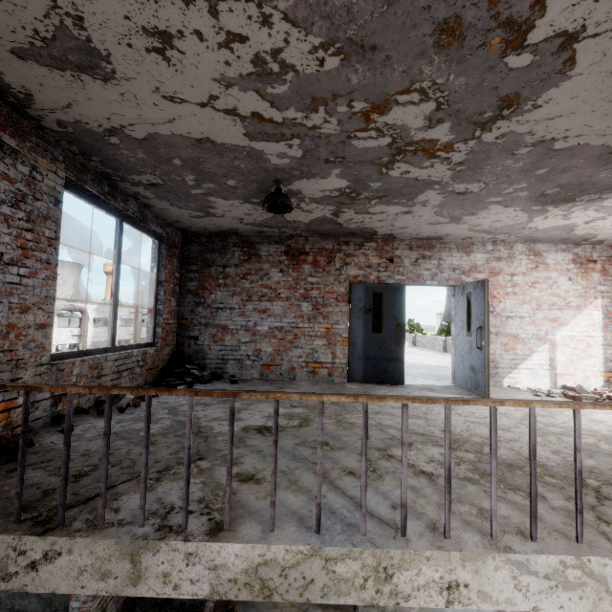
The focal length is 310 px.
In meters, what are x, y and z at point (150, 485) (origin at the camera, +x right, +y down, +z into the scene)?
(-1.16, 1.34, 2.29)

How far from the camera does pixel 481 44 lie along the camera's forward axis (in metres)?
2.12

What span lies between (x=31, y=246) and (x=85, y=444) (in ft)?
6.92

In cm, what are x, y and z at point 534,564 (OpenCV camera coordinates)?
(126, 143, 170)

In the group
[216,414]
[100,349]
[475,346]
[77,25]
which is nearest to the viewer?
[77,25]

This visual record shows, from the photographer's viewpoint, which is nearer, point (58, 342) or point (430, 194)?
point (430, 194)

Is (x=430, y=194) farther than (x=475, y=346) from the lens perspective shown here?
No

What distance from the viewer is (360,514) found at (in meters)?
2.01

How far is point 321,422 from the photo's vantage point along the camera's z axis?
72.7 inches

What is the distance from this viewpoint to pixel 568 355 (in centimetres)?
670

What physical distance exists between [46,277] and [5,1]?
2384 millimetres

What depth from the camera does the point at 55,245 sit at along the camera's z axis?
3.50 meters

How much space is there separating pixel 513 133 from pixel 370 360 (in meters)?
4.66

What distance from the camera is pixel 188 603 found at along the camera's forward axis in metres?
5.13

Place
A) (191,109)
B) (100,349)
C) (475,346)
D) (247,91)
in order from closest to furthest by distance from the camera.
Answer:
(247,91), (191,109), (100,349), (475,346)

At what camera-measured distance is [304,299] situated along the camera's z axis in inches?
268

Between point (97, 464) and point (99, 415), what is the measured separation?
142cm

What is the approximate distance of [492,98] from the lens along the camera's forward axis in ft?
8.57

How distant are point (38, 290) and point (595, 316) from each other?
9877 mm

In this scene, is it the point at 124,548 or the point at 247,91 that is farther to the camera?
the point at 247,91

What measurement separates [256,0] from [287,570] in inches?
132

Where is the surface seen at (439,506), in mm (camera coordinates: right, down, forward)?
(929, 1395, 2131)

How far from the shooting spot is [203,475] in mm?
2455
